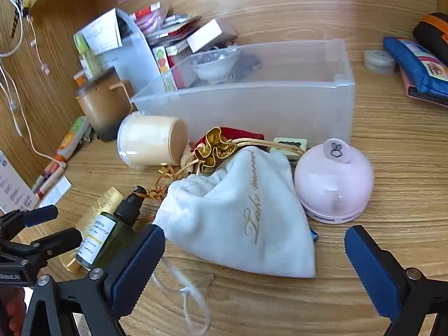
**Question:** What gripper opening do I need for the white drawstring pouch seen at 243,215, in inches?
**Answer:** Looks like 3.5 inches.

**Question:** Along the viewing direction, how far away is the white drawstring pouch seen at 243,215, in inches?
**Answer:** The camera is 4.8 inches from the white drawstring pouch seen at 243,215.

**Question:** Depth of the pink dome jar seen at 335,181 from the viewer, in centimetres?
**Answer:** The camera is 13.3 centimetres from the pink dome jar seen at 335,181.

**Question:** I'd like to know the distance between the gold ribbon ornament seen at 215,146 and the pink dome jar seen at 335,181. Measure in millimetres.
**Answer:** 92 millimetres or so.

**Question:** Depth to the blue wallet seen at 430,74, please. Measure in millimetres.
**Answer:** Estimated at 189 millimetres.

